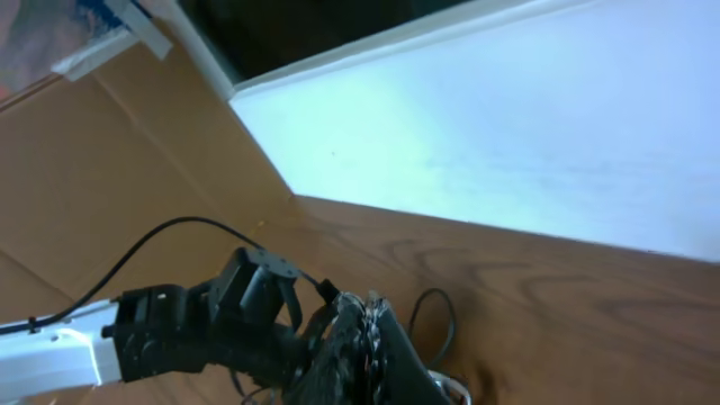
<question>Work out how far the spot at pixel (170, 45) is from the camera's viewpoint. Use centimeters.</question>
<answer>93.5 cm</answer>
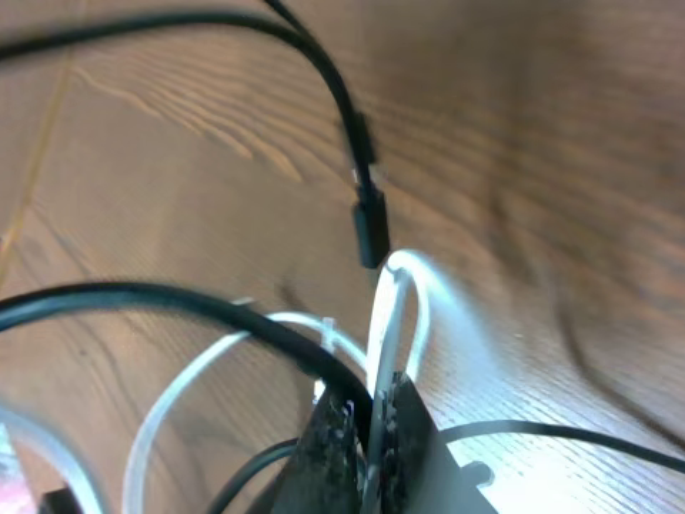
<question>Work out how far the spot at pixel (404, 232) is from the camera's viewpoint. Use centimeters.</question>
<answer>26.7 cm</answer>
